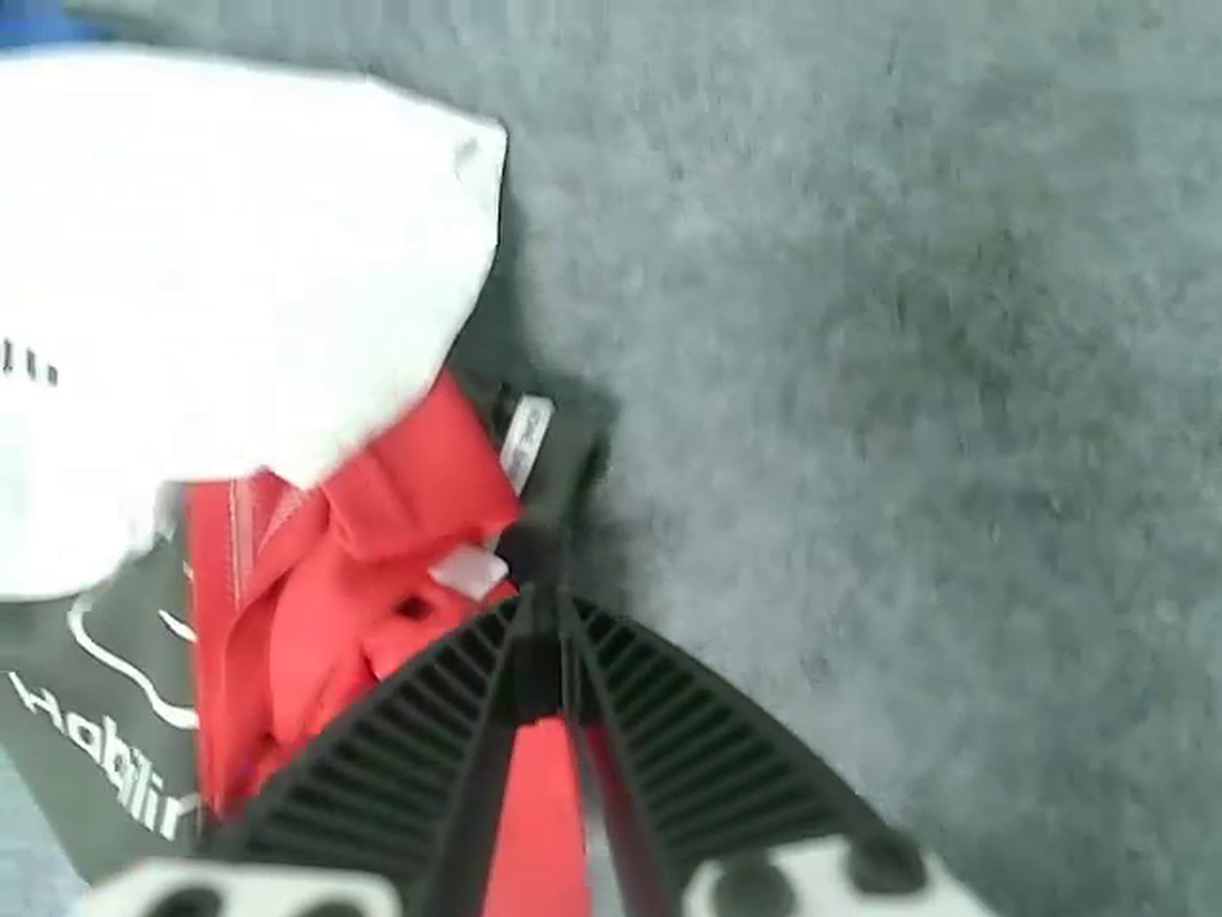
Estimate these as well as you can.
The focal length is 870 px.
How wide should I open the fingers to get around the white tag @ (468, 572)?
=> 0.5 in.
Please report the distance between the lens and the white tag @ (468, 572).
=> 8.0 in.
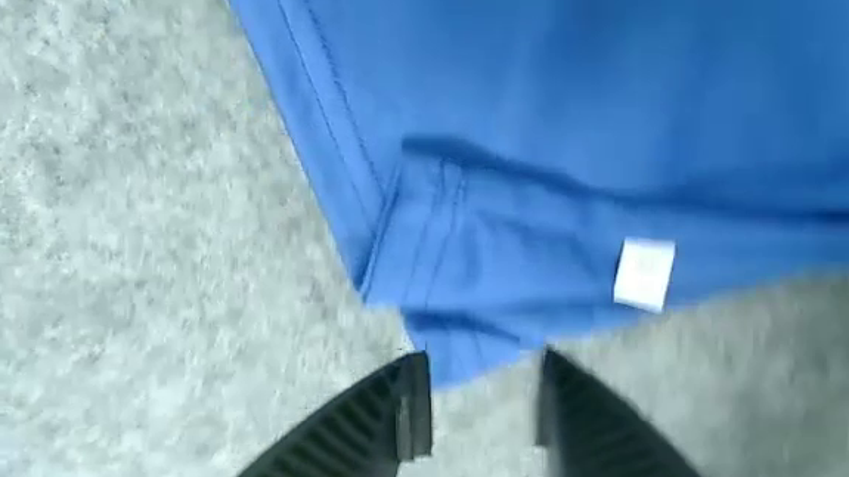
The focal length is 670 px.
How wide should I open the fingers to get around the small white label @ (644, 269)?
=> 0.6 in.
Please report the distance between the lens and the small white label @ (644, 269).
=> 7.7 in.
